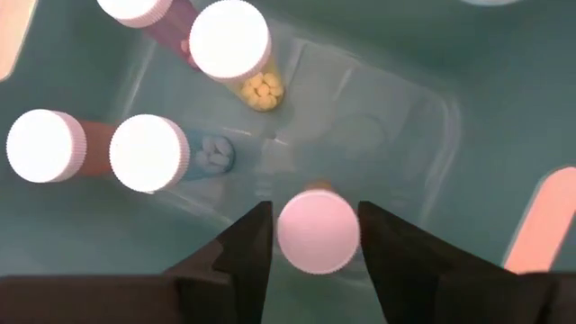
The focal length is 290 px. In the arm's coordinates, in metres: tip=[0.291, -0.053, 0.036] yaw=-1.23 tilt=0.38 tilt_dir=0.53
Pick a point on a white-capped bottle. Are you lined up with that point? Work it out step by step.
White-capped bottle: at (317, 231)
Spot straight below the gripper: (317, 215)
Error right in the image ~ -0.001 m
Error up in the image ~ -0.002 m
Image right, in the arm's axes = (cos(yaw), sin(yaw)) = (cos(-1.23), sin(-1.23)) = (0.334, -0.942)
Image up, in the arm's axes = (-sin(yaw), cos(yaw)) = (0.942, 0.334)
Move = error right * image right + error up * image up = -0.001 * (0.334, -0.942) + (-0.002) * (0.942, 0.334) = (-0.002, 0.000) m
Goal = tip + move = (0.291, -0.053) + (-0.002, 0.000) = (0.289, -0.053) m
Length of the move = sqrt((-0.002)**2 + 0.000**2) = 0.002 m
Lined up (within 0.02 m)? 0.002 < 0.02, so yes
